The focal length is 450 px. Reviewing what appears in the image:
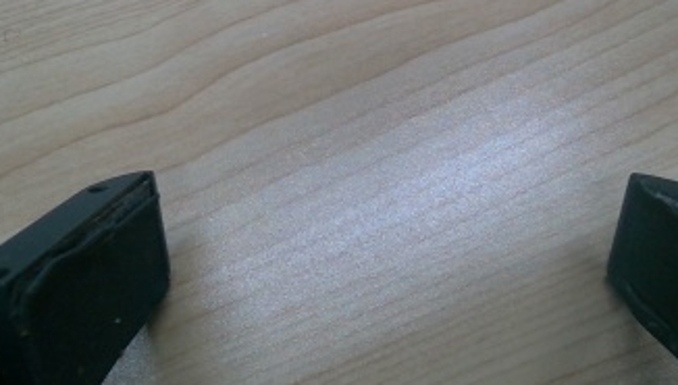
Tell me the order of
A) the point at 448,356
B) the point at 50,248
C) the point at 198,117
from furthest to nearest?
the point at 198,117
the point at 448,356
the point at 50,248

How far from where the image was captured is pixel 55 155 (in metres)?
0.113

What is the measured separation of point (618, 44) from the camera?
0.125 m

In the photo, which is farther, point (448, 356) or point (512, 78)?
point (512, 78)

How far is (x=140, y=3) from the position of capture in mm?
131

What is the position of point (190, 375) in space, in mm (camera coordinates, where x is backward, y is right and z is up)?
(-94, -31, -38)

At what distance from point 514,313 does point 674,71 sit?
86mm

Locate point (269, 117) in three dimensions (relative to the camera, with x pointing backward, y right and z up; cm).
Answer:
(-11.7, -1.8, 1.9)

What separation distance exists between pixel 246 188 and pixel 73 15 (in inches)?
2.91

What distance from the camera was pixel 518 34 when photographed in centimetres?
12.7

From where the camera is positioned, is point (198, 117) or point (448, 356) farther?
point (198, 117)

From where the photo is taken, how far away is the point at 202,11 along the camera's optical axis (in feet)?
0.427

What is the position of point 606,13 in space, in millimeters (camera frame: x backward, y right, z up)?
(-130, 79, 53)

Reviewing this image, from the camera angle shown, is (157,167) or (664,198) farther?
(157,167)

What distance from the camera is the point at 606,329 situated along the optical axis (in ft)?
0.315

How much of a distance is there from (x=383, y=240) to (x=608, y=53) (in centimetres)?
8.6

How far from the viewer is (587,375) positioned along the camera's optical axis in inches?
3.64

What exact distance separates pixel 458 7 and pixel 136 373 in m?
0.125

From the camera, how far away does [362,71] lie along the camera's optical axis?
0.122 m

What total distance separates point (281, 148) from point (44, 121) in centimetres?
6.0

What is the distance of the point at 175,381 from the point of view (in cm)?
9.4

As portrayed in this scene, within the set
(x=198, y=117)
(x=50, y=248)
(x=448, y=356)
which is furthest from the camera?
(x=198, y=117)

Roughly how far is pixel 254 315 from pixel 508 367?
55mm
